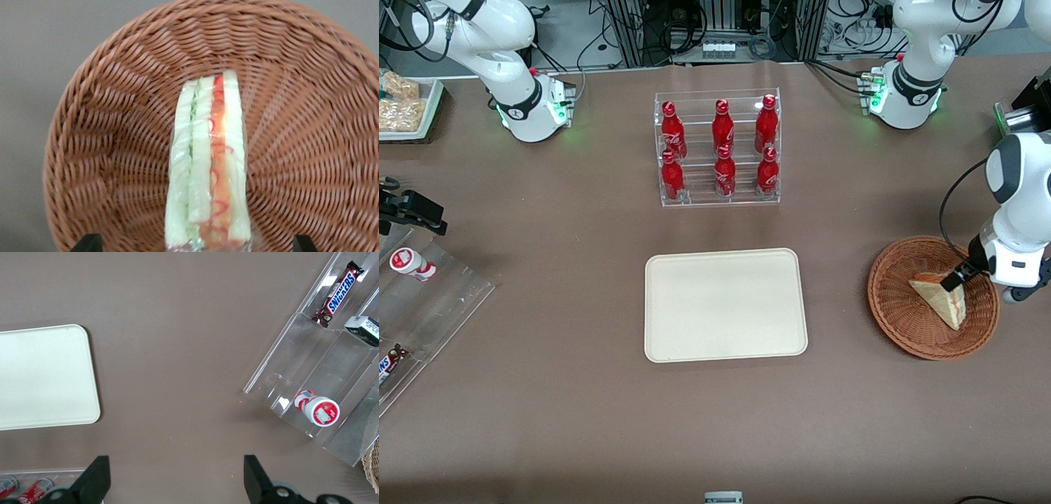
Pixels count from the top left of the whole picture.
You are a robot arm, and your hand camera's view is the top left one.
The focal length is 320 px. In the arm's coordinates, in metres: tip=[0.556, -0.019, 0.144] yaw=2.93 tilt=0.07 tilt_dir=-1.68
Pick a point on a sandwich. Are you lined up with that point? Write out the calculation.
Sandwich: at (209, 165)
Going straight down, the gripper lands at: (203, 224)
Gap right in the image ≈ 0.004 m
Gap up in the image ≈ 0.029 m
Image right, in the arm's axes = (cos(yaw), sin(yaw)) = (cos(2.93), sin(2.93)) = (-0.978, 0.210)
Image up, in the arm's axes = (-sin(yaw), cos(yaw)) = (-0.210, -0.978)
Move = gap right * image right + gap up * image up = 0.004 * (-0.978, 0.210) + 0.029 * (-0.210, -0.978) = (-0.010, -0.028) m
Goal = tip + move = (0.556, -0.019) + (-0.010, -0.028) = (0.546, -0.047) m
Distance to move = sqrt((-0.010)^2 + (-0.028)^2) = 0.030 m
Lined up (within 0.02 m)? 0.030 >= 0.02, so no
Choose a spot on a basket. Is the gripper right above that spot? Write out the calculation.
Basket: at (122, 98)
Going straight down, the gripper lands at: (203, 224)
Gap right in the image ≈ -0.074 m
Gap up in the image ≈ 0.074 m
Image right, in the arm's axes = (cos(yaw), sin(yaw)) = (cos(2.93), sin(2.93)) = (-0.978, 0.210)
Image up, in the arm's axes = (-sin(yaw), cos(yaw)) = (-0.210, -0.978)
Move = gap right * image right + gap up * image up = -0.074 * (-0.978, 0.210) + 0.074 * (-0.210, -0.978) = (0.057, -0.088) m
Goal = tip + move = (0.556, -0.019) + (0.057, -0.088) = (0.613, -0.107) m
Distance to move = sqrt(0.057^2 + (-0.088)^2) = 0.105 m
Lined up (within 0.02 m)? 0.105 >= 0.02, so no
